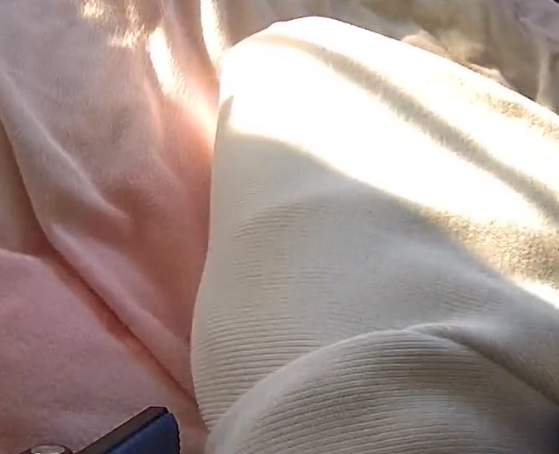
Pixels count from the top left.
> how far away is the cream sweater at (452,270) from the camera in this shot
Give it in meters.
0.143
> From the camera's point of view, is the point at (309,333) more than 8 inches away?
No.
